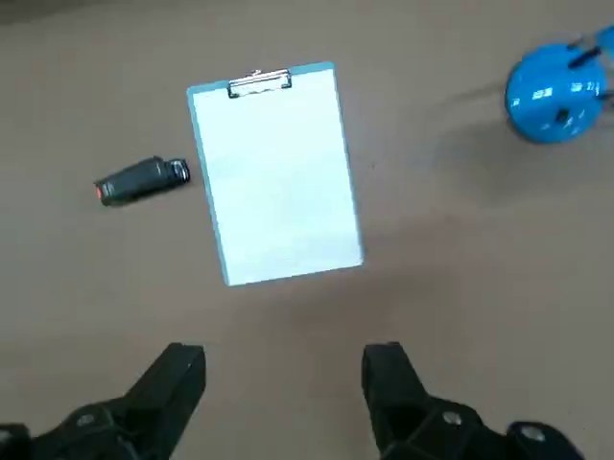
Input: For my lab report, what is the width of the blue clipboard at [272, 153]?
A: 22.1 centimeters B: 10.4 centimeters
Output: A
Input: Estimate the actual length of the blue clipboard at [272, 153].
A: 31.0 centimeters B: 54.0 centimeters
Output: A
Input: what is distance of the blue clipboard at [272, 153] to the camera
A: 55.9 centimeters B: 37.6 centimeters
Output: A
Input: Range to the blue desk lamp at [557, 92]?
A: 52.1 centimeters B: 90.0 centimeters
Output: A
